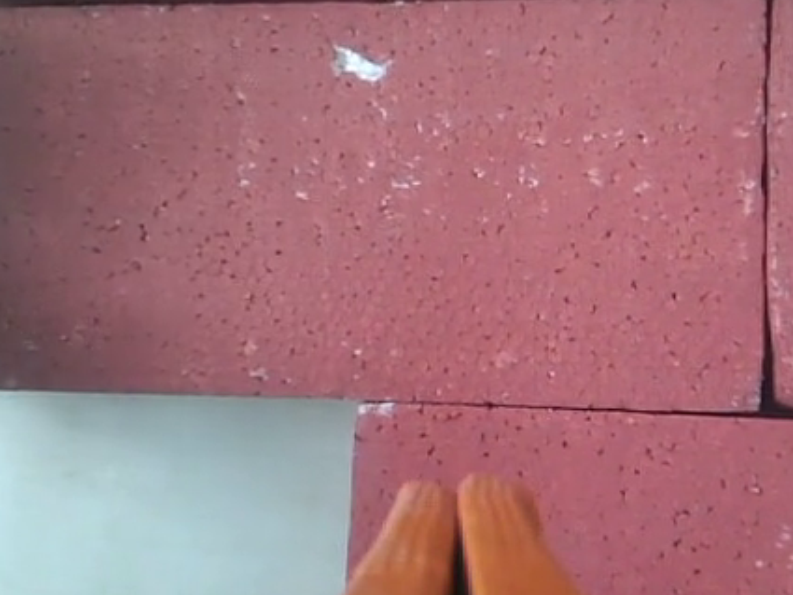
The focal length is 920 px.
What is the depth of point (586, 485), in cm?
25.2
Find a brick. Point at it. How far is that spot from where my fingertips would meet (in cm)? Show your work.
Where the fingertips would meet: pixel (461, 548), depth ≈ 12.0 cm
Brick: pixel (461, 202), depth ≈ 26.5 cm
Ahead = object depth − fingertip depth = 26.5 − 12.0 = 14.5 cm
Right of the fingertips ≈ 0.0 cm
Down from the fingertips ≈ -6.1 cm
Distance = √(ahead² + right² + down²) = √(14.5² + 0.0² + (-6.1)²) = 15.7 cm
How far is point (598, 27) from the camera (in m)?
0.265
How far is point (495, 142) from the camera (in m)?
0.265
